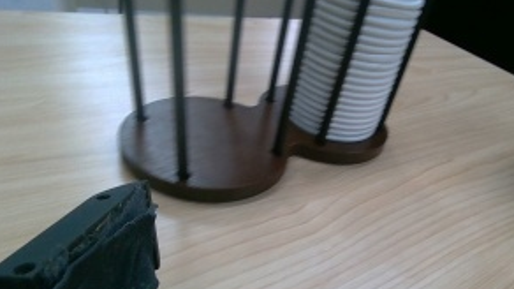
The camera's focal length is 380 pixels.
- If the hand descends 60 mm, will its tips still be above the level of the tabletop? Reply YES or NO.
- YES
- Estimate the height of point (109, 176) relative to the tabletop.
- 0 mm
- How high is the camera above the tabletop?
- 149 mm
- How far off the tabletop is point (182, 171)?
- 16 mm
